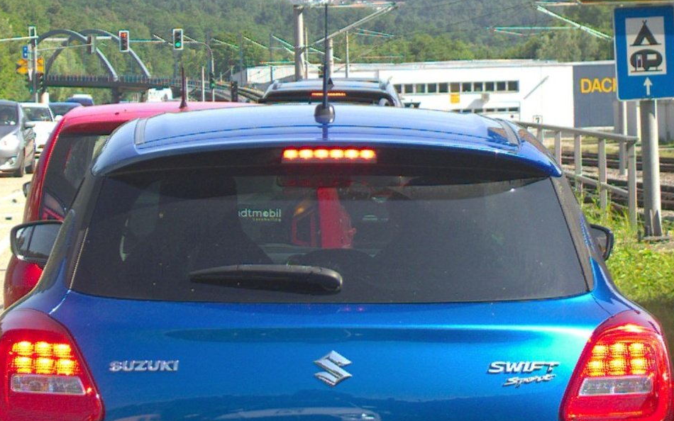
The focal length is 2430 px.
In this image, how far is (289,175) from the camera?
17.8ft

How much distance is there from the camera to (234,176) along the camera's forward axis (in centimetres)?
550

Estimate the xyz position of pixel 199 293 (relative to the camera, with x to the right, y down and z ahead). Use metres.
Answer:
(-0.32, 0.19, 5.58)

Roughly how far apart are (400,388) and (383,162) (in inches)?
21.0

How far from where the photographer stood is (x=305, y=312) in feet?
17.5

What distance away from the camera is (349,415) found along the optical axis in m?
5.27

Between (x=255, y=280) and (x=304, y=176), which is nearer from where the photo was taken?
(x=304, y=176)

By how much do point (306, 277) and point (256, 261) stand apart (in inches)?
45.9

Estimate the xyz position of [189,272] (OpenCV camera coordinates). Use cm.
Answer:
(-39, 16, 647)

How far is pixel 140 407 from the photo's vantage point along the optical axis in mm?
5290

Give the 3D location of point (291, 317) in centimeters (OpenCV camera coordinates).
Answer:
(-10, 24, 536)

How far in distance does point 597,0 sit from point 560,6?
1.26 feet

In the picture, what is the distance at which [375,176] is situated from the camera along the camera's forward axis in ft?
18.3

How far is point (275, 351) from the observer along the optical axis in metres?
5.26

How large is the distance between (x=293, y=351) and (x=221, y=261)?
1244mm

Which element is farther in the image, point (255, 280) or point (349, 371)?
point (255, 280)

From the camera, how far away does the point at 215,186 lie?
5358 millimetres

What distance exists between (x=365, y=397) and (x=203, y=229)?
4.34 ft

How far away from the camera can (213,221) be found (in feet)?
17.4

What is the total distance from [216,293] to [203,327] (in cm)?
26
